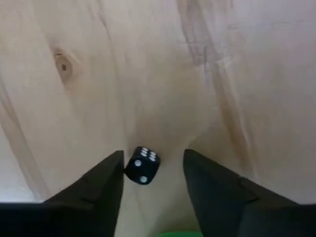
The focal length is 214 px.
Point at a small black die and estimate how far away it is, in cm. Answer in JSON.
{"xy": [142, 165], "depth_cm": 9.5}
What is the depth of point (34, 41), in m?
0.098
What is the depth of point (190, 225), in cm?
10.8
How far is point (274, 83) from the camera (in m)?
0.089
